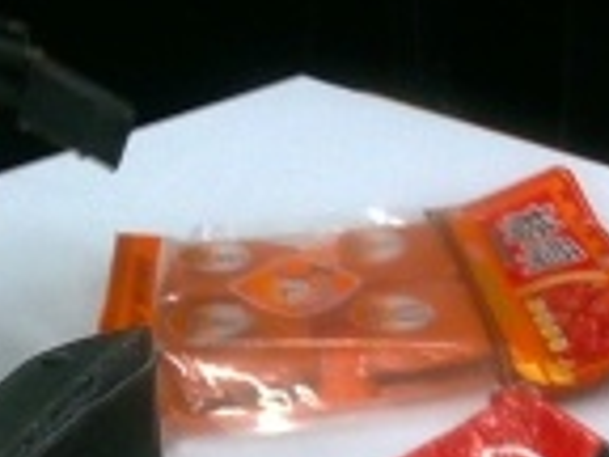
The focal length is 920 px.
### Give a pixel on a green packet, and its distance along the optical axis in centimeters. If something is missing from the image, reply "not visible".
not visible

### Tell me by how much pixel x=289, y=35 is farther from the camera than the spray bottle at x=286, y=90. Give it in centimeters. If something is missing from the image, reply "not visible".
not visible

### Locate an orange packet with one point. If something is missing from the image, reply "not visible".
x=391, y=294

